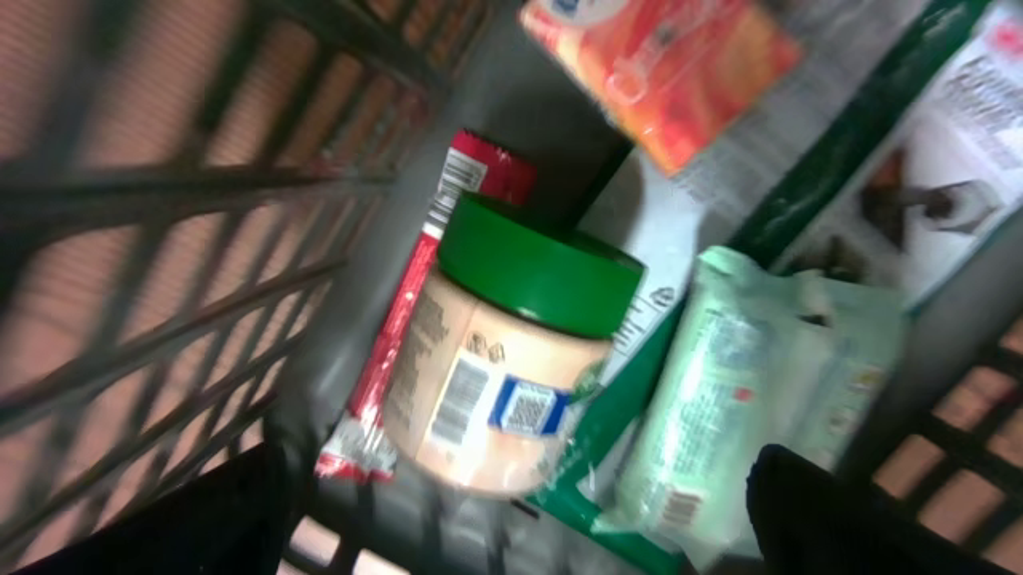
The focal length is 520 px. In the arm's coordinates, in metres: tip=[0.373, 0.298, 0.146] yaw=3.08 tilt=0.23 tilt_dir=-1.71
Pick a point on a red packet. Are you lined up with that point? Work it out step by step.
Red packet: at (485, 170)
Going straight down, the gripper lands at: (509, 365)
Error right in the image ≈ -0.009 m
Error up in the image ≈ 0.054 m
Image right, in the arm's axes = (cos(yaw), sin(yaw)) = (cos(3.08), sin(3.08)) = (-0.998, 0.062)
Image up, in the arm's axes = (-sin(yaw), cos(yaw)) = (-0.062, -0.998)
Move = error right × image right + error up × image up = -0.009 × (-0.998, 0.062) + 0.054 × (-0.062, -0.998) = (0.006, -0.054) m
Target = tip + move = (0.373, 0.298) + (0.006, -0.054) = (0.379, 0.244) m
Length of the move = √(0.006² + (-0.054)²) = 0.054 m
Lined up (within 0.02 m)? 0.054 ≥ 0.02, so no
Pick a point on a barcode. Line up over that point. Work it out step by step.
Barcode: at (470, 377)
Going straight down, the gripper lands at: (509, 365)
Error right in the image ≈ -0.011 m
Error up in the image ≈ -0.005 m
Image right, in the arm's axes = (cos(yaw), sin(yaw)) = (cos(3.08), sin(3.08)) = (-0.998, 0.062)
Image up, in the arm's axes = (-sin(yaw), cos(yaw)) = (-0.062, -0.998)
Move = error right × image right + error up × image up = -0.011 × (-0.998, 0.062) + (-0.005) × (-0.062, -0.998) = (0.011, 0.004) m
Target = tip + move = (0.373, 0.298) + (0.011, 0.004) = (0.384, 0.302) m
Length of the move = √(0.011² + 0.004²) = 0.012 m
Lined up before moving (within 0.02 m)? 0.012 < 0.02, so yes
